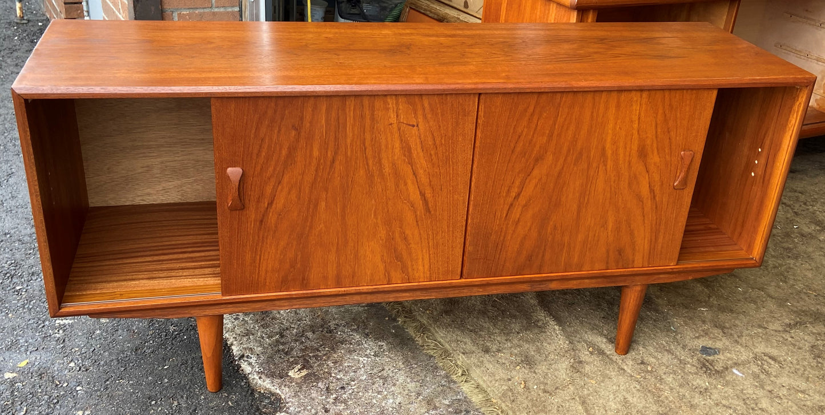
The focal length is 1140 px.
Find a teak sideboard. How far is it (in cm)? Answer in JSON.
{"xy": [393, 165], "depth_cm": 237.1}
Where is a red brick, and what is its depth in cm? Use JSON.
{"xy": [209, 16], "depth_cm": 338.3}
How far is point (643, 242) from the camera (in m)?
2.605
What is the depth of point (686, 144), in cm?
249.3
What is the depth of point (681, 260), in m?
2.690
